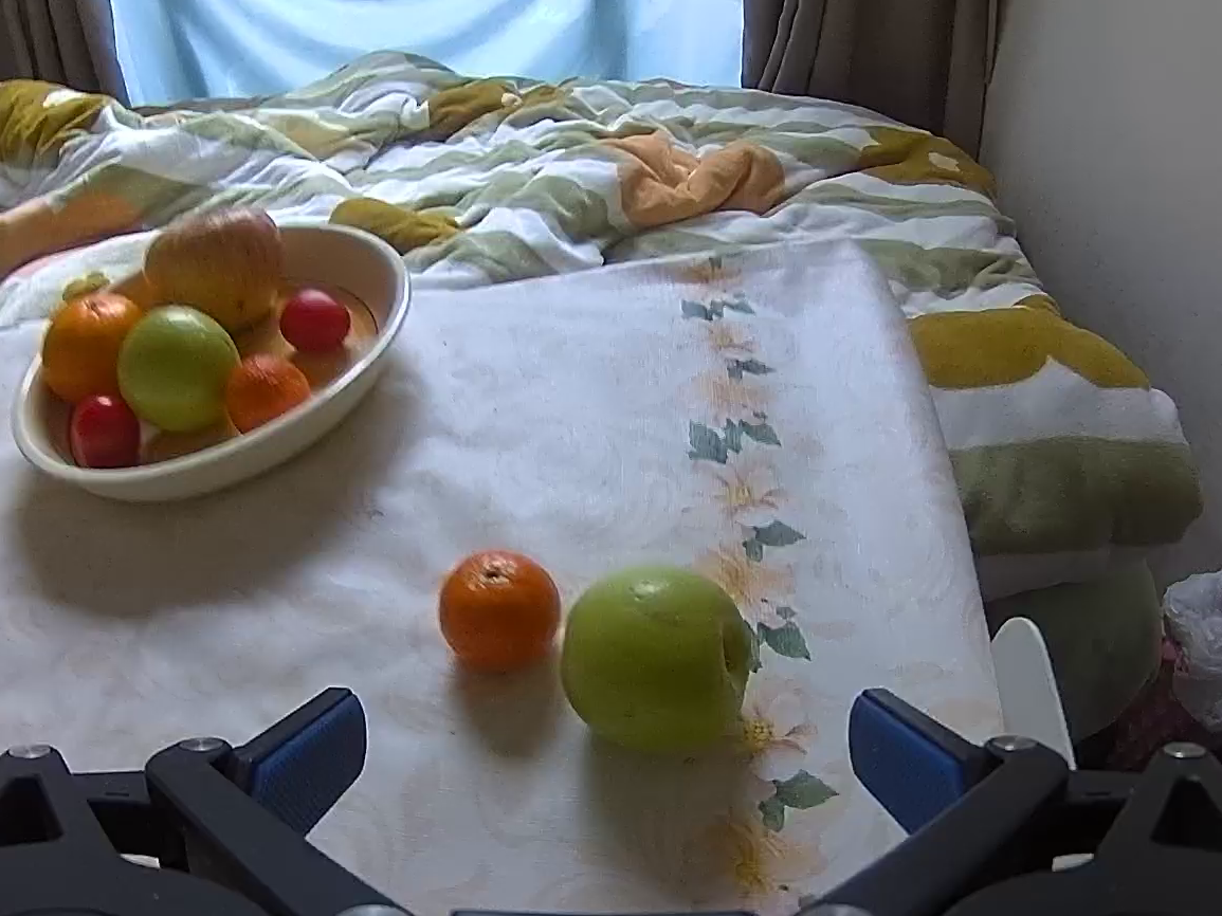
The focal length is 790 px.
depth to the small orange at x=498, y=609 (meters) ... 0.224
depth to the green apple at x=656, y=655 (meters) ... 0.195
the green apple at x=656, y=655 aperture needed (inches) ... 2.1
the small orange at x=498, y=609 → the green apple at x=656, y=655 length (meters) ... 0.052
